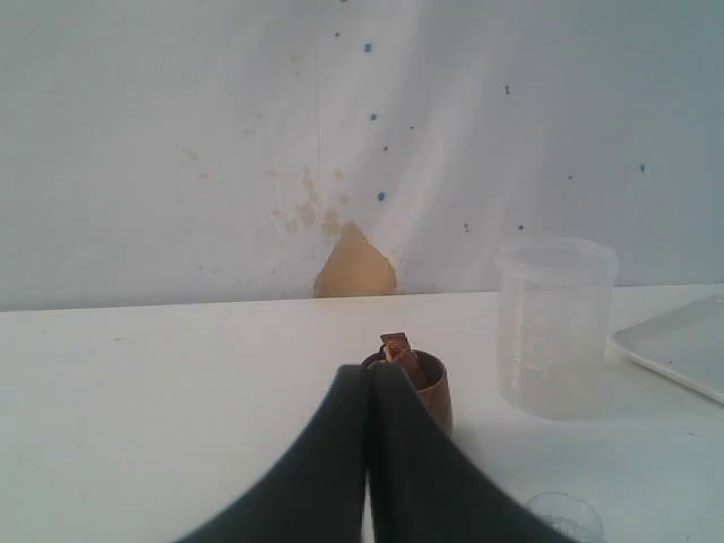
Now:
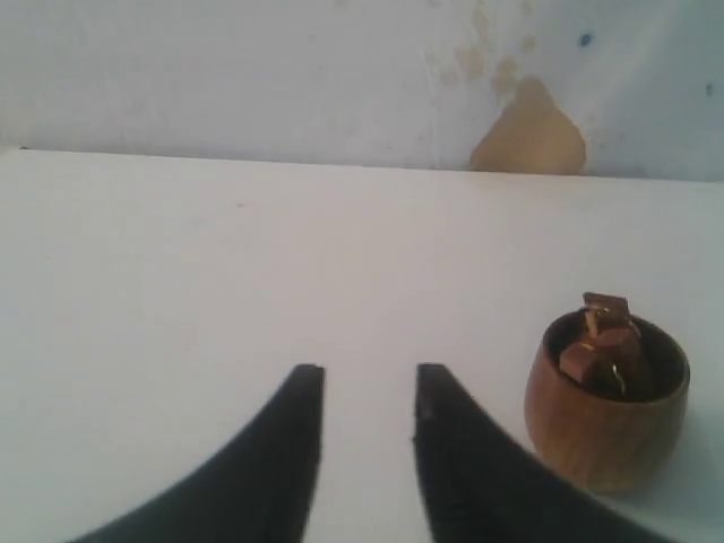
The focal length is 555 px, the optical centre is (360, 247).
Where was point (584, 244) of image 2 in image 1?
hidden
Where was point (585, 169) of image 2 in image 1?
[397, 289]
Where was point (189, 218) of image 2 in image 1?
[68, 350]
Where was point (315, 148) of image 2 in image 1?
[183, 287]
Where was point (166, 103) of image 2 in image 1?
[45, 257]
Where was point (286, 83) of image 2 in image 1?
[159, 234]
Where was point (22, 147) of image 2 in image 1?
out of view
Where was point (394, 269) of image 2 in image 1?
[257, 366]
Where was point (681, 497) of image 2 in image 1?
hidden
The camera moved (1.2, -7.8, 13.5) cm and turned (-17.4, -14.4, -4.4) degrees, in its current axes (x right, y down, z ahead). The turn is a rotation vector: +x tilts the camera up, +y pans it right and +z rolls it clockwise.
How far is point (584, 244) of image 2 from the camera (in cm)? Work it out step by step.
Match in image 1: hidden, so can't triangulate
Depth ≈ 47.4 cm
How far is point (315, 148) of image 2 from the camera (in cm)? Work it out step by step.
Match in image 1: (183, 287)
Lens distortion: small
Without the rotation = (183, 287) rotated by (17.4, 14.4, 4.4) degrees = (330, 109)
Disparity in y = 109 - 148 = -39 px
Pixels from centre = 109 - 247 = -138 px
Depth = (focal length × move down - pixels from centre × move ahead) / disparity = (555 × (-7.8) - (-138) × 13.5) / (-39) = (-4329 - (-1863)) / (-39) = -2466 / (-39) = 63.2 cm
